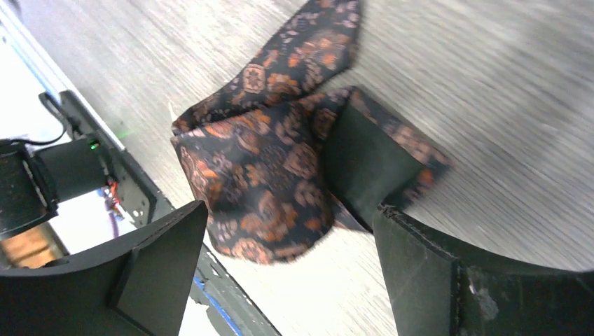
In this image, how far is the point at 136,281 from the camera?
84 mm

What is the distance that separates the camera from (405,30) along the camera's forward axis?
0.121m

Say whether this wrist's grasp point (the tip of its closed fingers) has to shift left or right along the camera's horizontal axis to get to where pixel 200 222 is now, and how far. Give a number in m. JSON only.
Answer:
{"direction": "left", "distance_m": 0.040}

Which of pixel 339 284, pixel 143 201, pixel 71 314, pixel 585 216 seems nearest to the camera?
pixel 71 314

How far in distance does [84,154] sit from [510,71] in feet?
1.261

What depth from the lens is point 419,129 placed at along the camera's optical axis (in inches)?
5.18

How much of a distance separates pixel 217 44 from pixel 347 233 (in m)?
0.142

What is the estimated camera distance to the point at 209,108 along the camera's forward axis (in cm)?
17.0

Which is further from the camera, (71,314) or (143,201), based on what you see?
(143,201)

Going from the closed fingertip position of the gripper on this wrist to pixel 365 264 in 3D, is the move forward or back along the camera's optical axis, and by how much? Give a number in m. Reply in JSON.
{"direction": "forward", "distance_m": 0.030}

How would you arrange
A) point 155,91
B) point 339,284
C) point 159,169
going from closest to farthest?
point 339,284
point 155,91
point 159,169

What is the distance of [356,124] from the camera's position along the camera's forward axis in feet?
0.480

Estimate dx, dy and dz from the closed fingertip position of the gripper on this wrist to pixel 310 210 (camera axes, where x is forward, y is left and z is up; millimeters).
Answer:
(-7, -11, 0)

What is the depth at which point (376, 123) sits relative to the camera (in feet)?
0.466

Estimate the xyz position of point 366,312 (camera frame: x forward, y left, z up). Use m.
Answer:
(0.192, -0.047, -0.090)

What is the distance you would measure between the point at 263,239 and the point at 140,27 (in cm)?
20.4

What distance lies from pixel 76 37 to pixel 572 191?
0.414 metres

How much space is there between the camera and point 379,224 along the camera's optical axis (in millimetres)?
138

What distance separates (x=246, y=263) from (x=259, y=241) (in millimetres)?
134

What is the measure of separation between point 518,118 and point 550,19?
0.032 metres

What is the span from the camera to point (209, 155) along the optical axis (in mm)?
140

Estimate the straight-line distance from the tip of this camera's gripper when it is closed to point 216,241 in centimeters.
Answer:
4.0

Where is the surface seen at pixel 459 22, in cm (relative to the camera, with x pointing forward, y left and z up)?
(10.9, -6.1, 5.4)

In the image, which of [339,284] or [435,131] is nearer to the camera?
[435,131]

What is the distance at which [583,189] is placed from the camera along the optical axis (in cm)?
10.4

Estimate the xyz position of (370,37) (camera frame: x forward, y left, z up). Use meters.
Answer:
(0.131, -0.034, 0.058)

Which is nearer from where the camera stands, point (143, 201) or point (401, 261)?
point (401, 261)
